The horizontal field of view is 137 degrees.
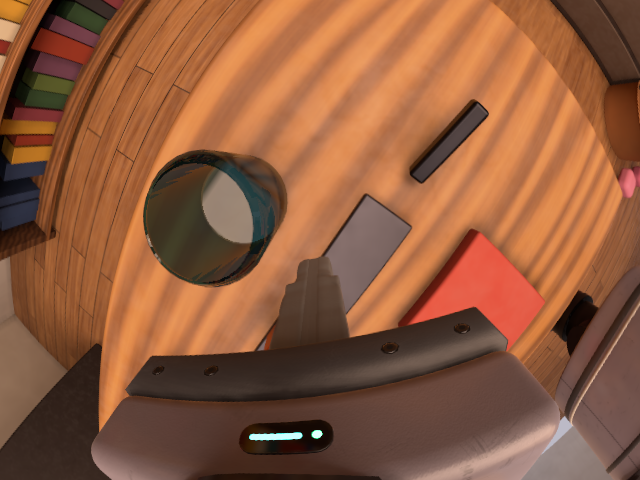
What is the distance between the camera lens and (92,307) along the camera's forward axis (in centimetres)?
112.1

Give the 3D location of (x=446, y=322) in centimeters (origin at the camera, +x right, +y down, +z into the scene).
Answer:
(3.6, 2.3, 6.7)

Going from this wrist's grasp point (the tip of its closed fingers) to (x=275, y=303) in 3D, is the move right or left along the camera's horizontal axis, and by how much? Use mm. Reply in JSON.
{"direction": "left", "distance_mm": 47}

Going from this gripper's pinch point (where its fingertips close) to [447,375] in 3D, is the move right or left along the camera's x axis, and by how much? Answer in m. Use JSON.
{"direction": "right", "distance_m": 0.030}

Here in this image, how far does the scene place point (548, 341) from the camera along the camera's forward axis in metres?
1.251

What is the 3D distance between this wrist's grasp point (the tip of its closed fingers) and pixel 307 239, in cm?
8.4

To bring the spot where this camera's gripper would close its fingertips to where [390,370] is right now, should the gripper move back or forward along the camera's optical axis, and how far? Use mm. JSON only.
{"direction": "back", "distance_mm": 128}

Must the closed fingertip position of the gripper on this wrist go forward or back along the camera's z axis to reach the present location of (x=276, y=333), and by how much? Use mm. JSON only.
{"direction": "back", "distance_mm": 85}

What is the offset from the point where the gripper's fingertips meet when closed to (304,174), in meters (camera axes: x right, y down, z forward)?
(-0.013, -0.085, 0.062)

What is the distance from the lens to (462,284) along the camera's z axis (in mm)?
257

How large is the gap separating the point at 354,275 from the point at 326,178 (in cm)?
10.0

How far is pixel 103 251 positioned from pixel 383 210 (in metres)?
1.391

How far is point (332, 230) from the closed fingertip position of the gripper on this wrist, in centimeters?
8.5

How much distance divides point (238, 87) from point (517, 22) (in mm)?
1510

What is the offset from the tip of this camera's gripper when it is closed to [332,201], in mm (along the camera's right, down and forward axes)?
(14, -60, 70)

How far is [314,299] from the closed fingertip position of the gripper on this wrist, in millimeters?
61

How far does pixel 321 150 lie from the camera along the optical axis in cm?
24.1

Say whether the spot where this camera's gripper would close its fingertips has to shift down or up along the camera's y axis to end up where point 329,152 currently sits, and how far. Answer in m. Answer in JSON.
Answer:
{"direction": "up", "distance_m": 0.106}

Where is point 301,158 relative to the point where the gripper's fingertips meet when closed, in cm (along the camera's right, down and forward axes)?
(-1.5, -10.0, 5.8)

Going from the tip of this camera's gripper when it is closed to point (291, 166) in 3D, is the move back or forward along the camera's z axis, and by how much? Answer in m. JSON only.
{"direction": "forward", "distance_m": 0.060}
